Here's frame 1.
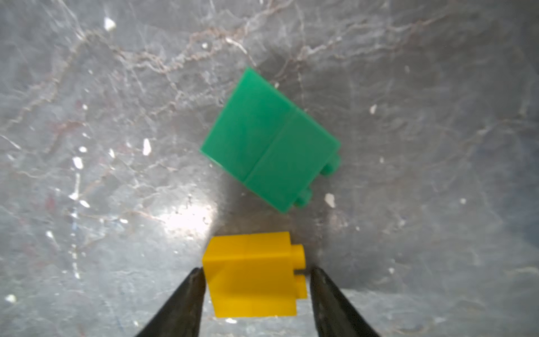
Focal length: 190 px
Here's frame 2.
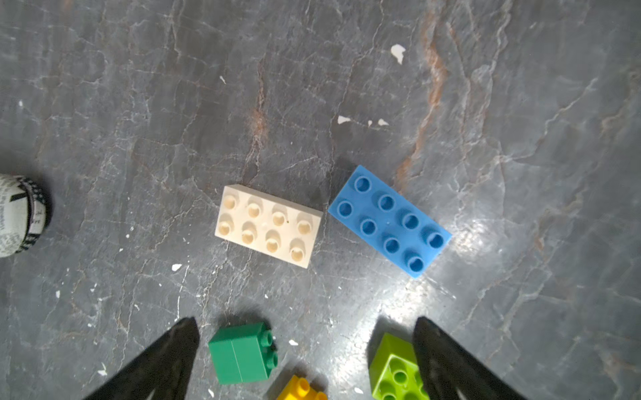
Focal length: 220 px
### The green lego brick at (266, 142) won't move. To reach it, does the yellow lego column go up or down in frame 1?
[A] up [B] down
A

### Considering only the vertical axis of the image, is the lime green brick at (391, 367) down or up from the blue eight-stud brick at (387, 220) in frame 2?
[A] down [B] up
A

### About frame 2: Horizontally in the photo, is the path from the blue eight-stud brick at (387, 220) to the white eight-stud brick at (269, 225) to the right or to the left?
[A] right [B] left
B

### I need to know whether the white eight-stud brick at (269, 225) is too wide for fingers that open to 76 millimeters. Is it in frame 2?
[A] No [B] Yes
A

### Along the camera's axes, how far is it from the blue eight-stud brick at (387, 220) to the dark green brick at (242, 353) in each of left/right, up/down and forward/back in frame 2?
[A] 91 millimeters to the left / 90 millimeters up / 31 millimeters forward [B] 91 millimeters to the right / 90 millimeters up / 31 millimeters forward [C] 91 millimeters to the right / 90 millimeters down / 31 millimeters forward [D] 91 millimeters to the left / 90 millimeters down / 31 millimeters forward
D

